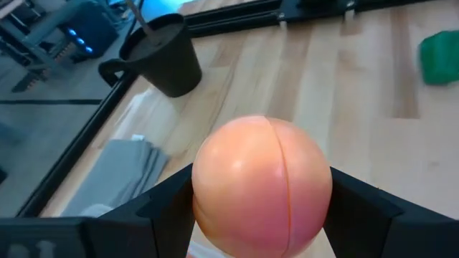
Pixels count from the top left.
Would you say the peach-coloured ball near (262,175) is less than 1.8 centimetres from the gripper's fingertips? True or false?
False.
